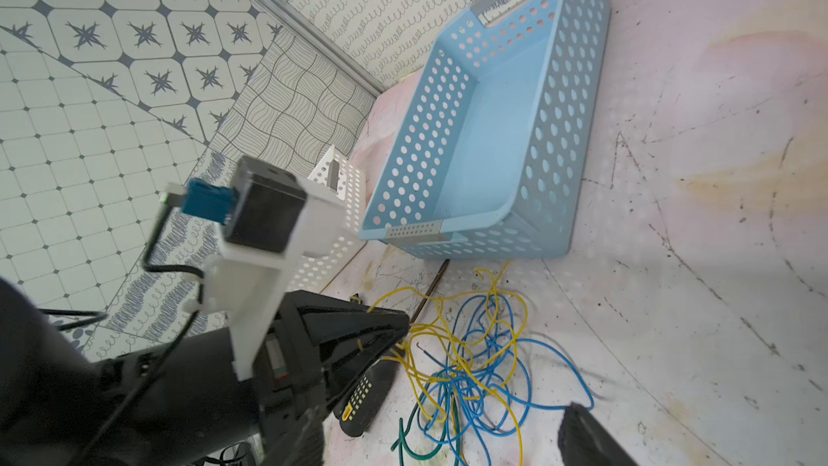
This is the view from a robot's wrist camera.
fingertips to the blue basket @ 476,193, forward component along the tool axis only?
=> 29.2 centimeters.
Where does the blue basket @ 476,193 sit laterally compared with the fingertips?
=> Right: 3.8 centimeters.
